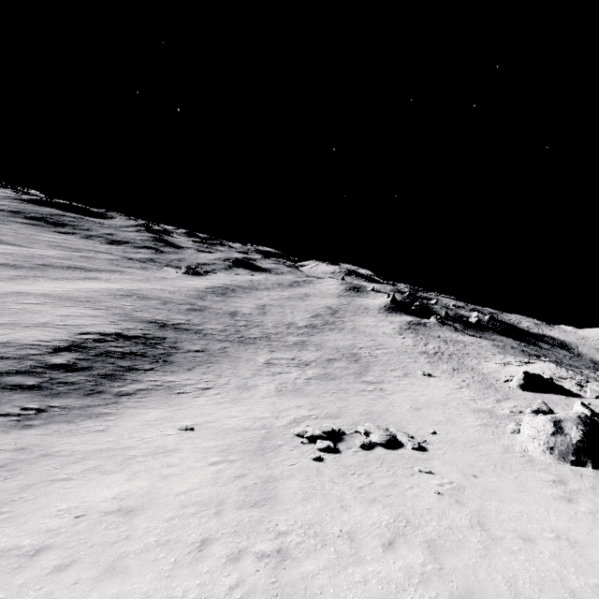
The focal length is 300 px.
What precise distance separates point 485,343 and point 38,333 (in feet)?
243

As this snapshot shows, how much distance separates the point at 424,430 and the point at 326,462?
8363 mm

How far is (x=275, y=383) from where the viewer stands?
29.1 meters

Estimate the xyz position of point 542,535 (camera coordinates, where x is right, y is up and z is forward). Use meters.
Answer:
(7.25, -7.05, 8.94)

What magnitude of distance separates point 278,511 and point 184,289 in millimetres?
73047

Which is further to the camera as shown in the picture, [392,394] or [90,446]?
[392,394]

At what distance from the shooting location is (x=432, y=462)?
46.1ft

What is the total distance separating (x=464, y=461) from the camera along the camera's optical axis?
562 inches

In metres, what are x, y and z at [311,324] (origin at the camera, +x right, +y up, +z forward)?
(2.43, -5.15, 62.16)

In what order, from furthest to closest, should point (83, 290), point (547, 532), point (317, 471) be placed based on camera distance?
point (83, 290), point (317, 471), point (547, 532)

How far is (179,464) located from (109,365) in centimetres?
1565

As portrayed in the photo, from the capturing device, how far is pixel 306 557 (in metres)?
7.91

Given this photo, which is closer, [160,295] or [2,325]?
[2,325]

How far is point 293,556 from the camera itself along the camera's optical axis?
313 inches

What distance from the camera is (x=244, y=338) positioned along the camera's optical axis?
44.4 metres

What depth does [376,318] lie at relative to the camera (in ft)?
253

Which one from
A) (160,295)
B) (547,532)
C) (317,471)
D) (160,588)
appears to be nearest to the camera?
(160,588)

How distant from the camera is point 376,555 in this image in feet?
26.2

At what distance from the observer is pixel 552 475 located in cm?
1304

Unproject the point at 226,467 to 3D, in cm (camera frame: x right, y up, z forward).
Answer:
(-311, -720, 1284)

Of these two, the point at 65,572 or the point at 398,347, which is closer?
the point at 65,572

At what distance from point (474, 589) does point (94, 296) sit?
55.0 metres

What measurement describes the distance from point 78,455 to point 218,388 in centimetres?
1268
